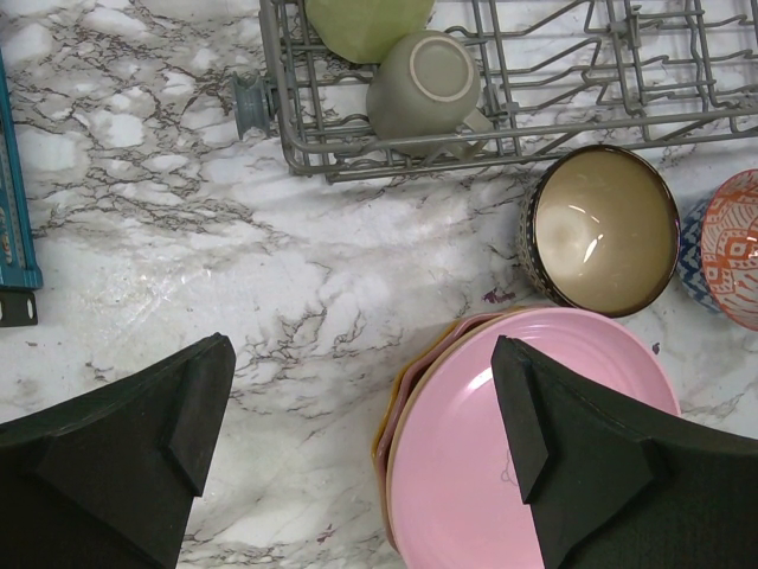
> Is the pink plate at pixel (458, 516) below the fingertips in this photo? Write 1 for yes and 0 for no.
1.
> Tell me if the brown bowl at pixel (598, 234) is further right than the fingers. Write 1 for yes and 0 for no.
1
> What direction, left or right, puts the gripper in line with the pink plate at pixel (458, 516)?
Right.
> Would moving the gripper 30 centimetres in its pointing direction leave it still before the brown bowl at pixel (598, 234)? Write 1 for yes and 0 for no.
0
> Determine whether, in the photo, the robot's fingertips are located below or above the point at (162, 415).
Above.
